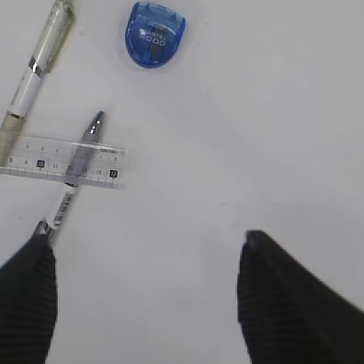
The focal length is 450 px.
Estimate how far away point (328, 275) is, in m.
0.330
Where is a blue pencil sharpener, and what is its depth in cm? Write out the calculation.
Position in the image: (154, 35)
Edge pixels: (143, 67), (162, 5)
Apparent size = √((162 - 143)² + (67 - 5)²) = 65 px
True size ≈ 4.1 cm
Distance = focal length · true size / apparent size = 450 · 4.1 / 65 = 28.4 cm
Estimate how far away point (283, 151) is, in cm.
31.9
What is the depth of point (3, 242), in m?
0.328
